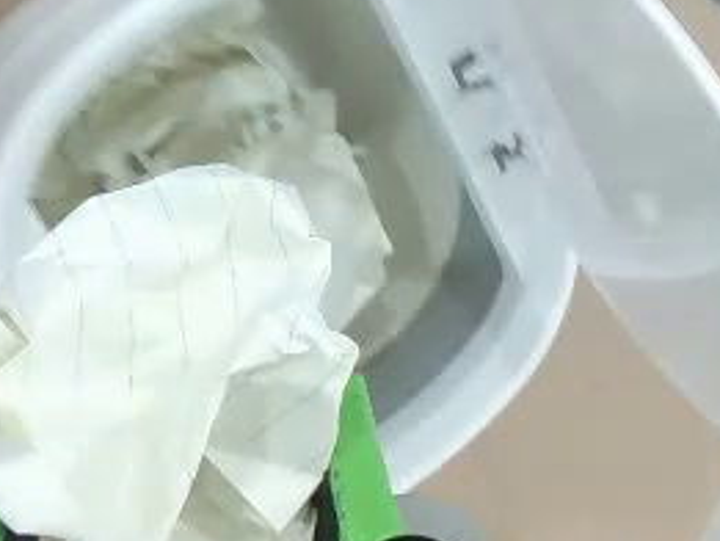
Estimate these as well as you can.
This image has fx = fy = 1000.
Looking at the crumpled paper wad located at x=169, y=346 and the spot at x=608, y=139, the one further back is the spot at x=608, y=139.
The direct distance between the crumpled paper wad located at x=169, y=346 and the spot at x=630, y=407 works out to 38 cm.
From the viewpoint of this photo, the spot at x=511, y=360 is 25 cm away.
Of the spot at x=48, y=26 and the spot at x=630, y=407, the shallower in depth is the spot at x=48, y=26.
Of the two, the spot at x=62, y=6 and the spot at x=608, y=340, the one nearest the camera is the spot at x=62, y=6.
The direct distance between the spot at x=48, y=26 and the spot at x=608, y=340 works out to 30 cm.
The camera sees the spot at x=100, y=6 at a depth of 20 cm.
